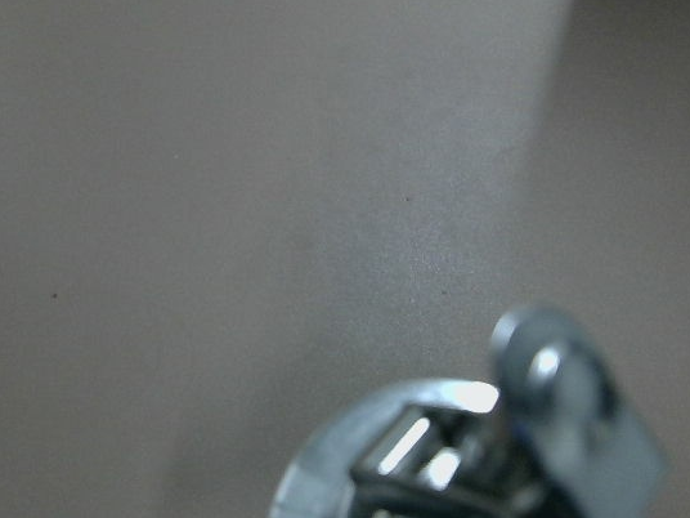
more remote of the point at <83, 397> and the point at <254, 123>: point at <254, 123>
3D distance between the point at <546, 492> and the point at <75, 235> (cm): 22.8
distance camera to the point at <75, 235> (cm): 27.7
